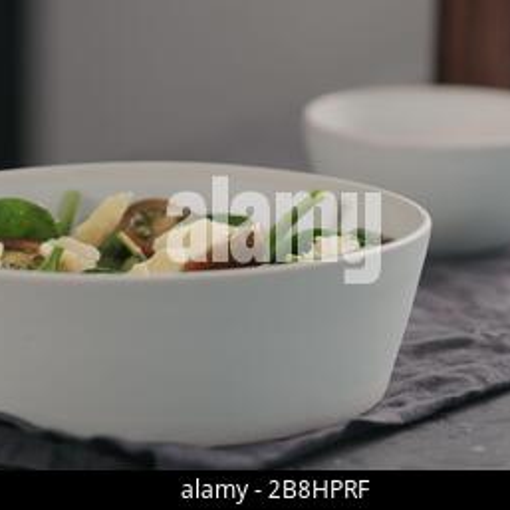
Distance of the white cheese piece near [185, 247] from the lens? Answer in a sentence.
I'd estimate 88.8cm.
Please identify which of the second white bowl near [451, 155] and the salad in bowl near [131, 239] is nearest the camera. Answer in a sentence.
The salad in bowl is closer.
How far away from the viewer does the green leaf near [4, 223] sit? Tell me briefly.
Depth: 94.4cm.
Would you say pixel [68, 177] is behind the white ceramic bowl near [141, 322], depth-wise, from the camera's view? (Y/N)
Y
